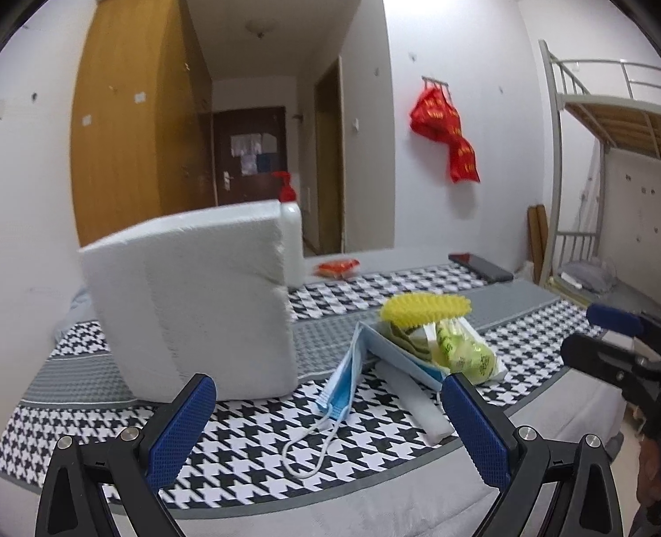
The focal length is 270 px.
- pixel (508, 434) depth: 0.058 m.
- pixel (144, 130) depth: 1.044 m.
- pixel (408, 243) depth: 1.573 m.
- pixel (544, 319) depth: 0.329 m.
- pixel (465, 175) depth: 1.449 m.
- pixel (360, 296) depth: 0.432 m.
